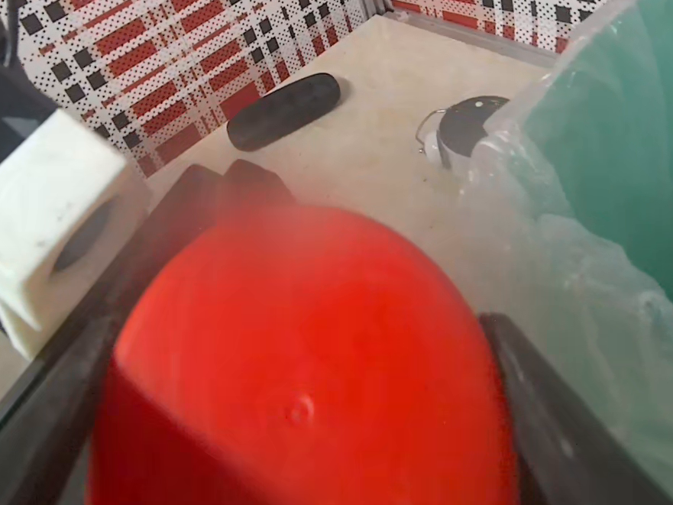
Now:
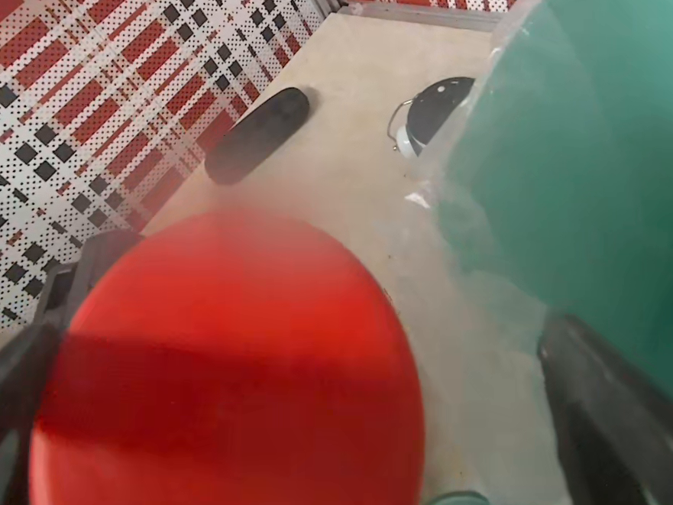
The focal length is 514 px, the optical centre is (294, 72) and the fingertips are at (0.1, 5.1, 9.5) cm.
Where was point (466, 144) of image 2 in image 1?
[541, 112]
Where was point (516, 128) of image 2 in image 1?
[585, 118]
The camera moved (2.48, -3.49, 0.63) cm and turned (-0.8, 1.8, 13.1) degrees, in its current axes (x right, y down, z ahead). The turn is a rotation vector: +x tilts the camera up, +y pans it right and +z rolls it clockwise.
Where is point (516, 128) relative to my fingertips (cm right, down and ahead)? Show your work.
Match in image 1: (585, 118)
Lens distortion: small
Corrected for the turn = (585, 118) rotated by (0.8, -1.8, -13.1) degrees = (566, 46)
Parallax in y = 46 - 128 = -82 px
Pixels from centre = 46 - 72 = -26 px
Depth = (focal length * move down - pixels from centre * move ahead) / parallax = (514 * (-3.49) - (-26) * 0.63) / (-82) = (-1793.86 - (-16.38)) / (-82) = -1777.48 / (-82) = 21.7 cm
Right of the camera ≈ 9.3 cm
Down from the camera ≈ 2.2 cm
Offset = (right, down, depth) - fingertips = (9.3, 2.2, 21.7) - (0.1, 5.1, 9.5) = (9.2, -2.9, 12.2) cm
Between the fingers? no
